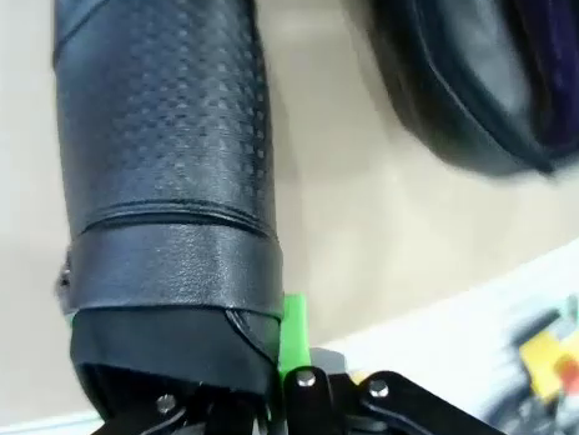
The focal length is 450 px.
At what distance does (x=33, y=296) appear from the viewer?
233 millimetres

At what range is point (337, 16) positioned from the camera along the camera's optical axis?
201mm

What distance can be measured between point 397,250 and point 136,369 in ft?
0.602

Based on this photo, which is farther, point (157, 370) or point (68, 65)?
point (68, 65)

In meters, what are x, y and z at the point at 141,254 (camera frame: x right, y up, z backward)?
(-0.038, -0.010, -0.112)

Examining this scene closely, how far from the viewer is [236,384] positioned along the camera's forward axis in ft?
0.348

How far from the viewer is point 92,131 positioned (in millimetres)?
124

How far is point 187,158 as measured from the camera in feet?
0.392

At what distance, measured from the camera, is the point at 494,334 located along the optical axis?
486mm

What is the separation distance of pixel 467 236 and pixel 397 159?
72mm

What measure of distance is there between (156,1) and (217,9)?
0.063ft

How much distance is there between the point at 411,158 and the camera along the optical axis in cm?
23.6

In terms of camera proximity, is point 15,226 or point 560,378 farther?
point 560,378

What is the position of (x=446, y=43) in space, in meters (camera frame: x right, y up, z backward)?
(0.054, 0.058, -0.140)

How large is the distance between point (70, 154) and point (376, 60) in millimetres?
151

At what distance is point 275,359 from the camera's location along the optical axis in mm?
118

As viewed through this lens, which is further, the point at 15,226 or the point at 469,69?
the point at 15,226
